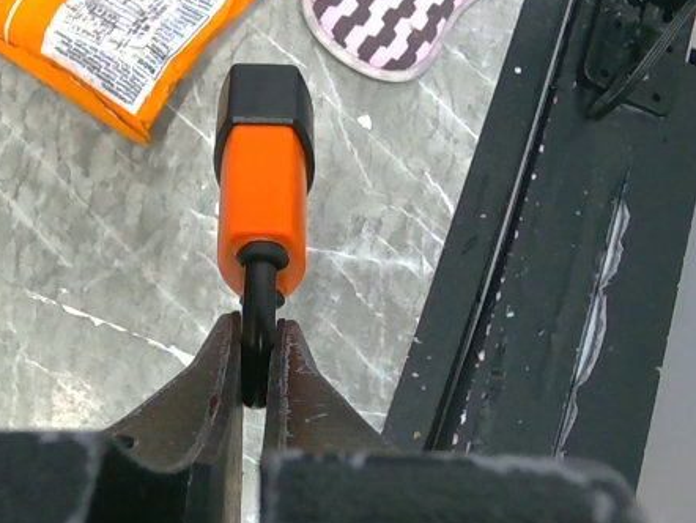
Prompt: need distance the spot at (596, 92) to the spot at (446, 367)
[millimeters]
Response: 215 millimeters.

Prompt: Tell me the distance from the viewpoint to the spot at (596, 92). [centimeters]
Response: 43.0 centimeters.

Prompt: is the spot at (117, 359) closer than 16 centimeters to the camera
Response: No.

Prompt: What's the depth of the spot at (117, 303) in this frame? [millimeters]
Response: 328 millimeters.

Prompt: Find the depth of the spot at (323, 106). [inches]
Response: 15.0 inches.

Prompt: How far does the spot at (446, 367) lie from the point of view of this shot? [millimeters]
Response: 374 millimeters.

